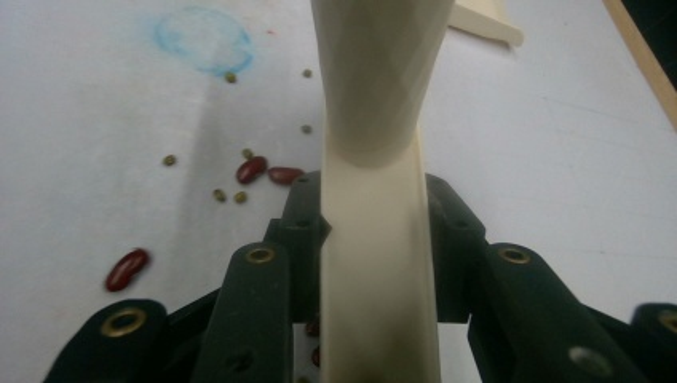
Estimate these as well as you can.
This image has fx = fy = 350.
Estimate how far the point at (40, 96) lies from the point at (37, 185) in the physical scene. Give it in cm.
=> Around 4.0 cm.
As seen in the photo, which lies farther from the camera: the point at (37, 185) or the point at (478, 233)?
=> The point at (37, 185).
Would you say the point at (471, 217) or the point at (628, 229) is farther from the camera?
=> The point at (628, 229).
camera-to-point at (660, 74) minus camera-to-point at (40, 96) in cm?
=> Around 25.8 cm.
